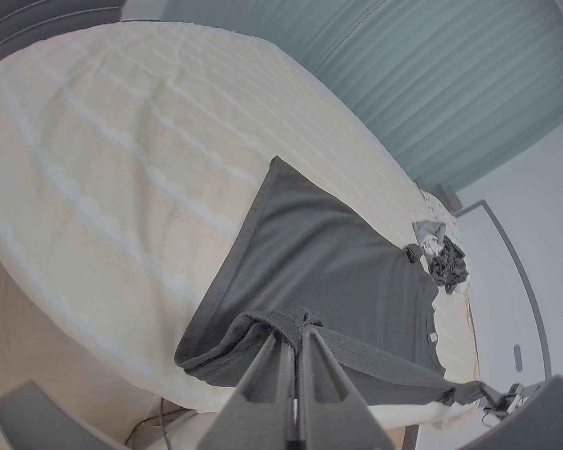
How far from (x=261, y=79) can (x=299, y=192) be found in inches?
16.84

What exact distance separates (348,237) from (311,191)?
0.331ft

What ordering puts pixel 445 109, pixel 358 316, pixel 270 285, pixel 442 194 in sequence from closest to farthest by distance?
pixel 270 285
pixel 358 316
pixel 445 109
pixel 442 194

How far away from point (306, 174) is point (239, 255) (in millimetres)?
221

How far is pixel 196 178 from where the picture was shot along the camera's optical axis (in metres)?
0.205

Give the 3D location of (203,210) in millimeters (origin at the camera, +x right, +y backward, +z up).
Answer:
(-82, -192, 15)

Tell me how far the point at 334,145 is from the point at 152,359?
1.964 feet

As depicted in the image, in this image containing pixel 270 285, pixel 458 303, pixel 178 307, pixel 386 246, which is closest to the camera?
pixel 178 307

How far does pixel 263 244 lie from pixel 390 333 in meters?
0.273

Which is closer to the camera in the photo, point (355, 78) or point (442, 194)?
point (355, 78)

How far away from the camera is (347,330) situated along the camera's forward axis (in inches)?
8.34

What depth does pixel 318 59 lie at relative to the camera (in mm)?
1185

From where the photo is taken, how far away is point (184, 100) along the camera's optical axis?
251 mm

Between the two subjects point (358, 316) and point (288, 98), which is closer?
point (358, 316)

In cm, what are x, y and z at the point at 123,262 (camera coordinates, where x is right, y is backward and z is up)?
(-12.6, -12.3, -2.9)

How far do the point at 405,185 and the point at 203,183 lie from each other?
1.165 metres

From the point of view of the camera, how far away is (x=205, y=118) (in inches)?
10.24

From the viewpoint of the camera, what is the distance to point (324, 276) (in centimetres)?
22.9

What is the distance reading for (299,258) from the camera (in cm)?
22.4

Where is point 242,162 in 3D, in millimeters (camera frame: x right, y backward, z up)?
(-56, -261, 88)

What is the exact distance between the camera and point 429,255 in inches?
23.48

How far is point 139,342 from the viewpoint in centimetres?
10.8

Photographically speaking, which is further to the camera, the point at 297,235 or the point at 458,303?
the point at 458,303
